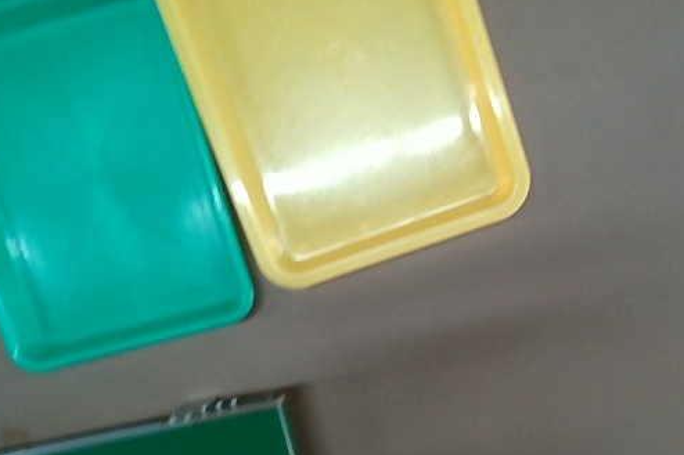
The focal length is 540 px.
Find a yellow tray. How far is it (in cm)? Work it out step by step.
Position in the image: (342, 75)
Endpoints: (206, 127), (485, 31)
Apparent size = √((485 − 206)² + (127 − 31)²) = 295 px
Real size ≈ 26.4 cm
Depth = focal length × real size ÷ apparent size = 540 × 26.4 ÷ 295 = 48.3 cm
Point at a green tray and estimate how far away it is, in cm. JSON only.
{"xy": [100, 231], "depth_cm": 52.6}
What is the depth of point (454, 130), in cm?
50.8
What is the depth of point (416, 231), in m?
0.504
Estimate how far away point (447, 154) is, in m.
0.511
